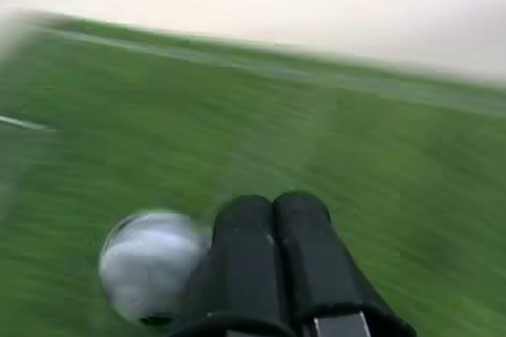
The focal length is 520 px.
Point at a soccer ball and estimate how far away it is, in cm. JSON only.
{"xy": [151, 252], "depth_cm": 9.4}
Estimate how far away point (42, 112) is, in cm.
17.7
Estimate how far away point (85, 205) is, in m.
0.143
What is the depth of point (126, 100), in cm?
17.6
